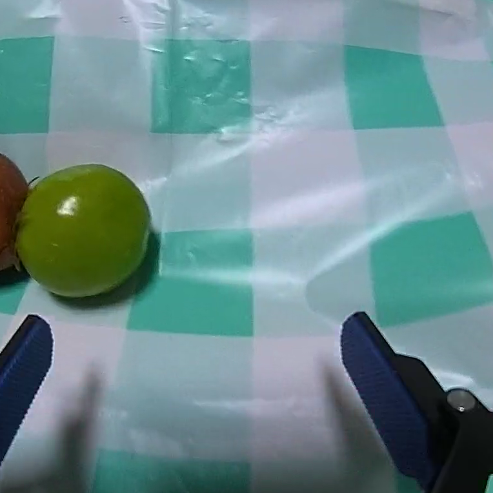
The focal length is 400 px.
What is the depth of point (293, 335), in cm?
16.8
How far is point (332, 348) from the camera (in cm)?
16.1
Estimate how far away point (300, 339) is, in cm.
16.6
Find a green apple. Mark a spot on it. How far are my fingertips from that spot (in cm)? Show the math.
Where the fingertips would meet: at (206, 322), depth ≈ 12.9 cm
Green apple: at (82, 223), depth ≈ 15.8 cm
Forward = object depth − fingertip depth = 15.8 − 12.9 = 2.9 cm
Right of the fingertips ≈ -5.0 cm
Down from the fingertips ≈ -3.2 cm
Distance = √(forward² + right² + down²) = √(2.9² + (-5.0)² + (-3.2)²) = 6.6 cm
